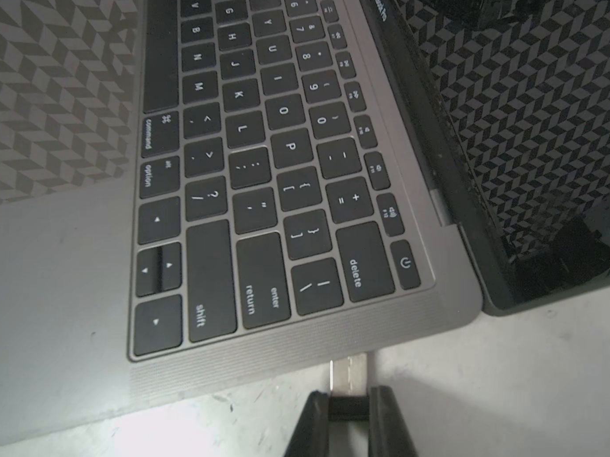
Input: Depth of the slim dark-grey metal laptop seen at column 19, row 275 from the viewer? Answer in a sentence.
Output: The slim dark-grey metal laptop seen at column 19, row 275 is at a depth of 4.4 in.
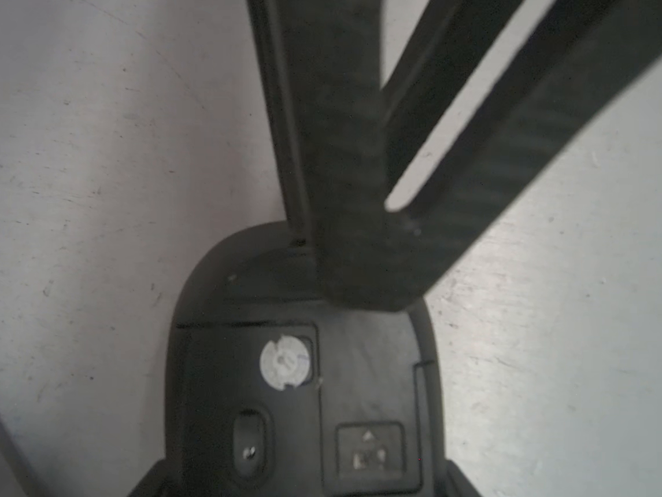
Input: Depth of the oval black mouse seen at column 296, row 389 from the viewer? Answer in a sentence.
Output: The oval black mouse seen at column 296, row 389 is at a depth of 3.4 in.
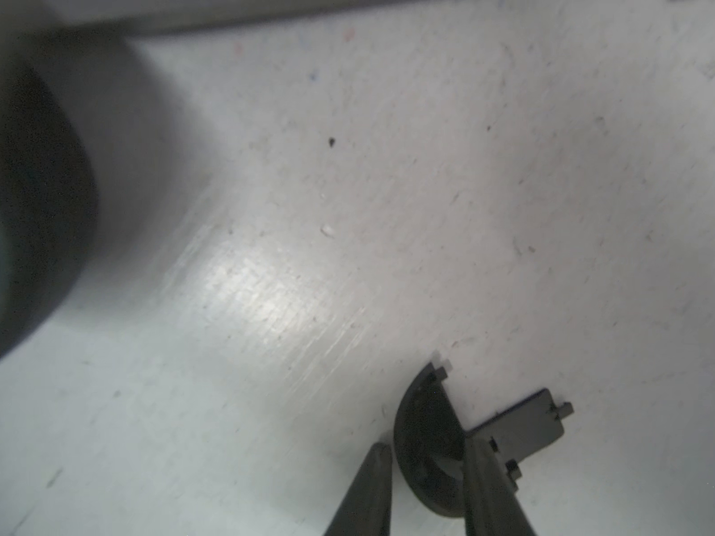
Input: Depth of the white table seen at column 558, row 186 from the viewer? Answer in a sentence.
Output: The white table seen at column 558, row 186 is at a depth of 3.4 in.
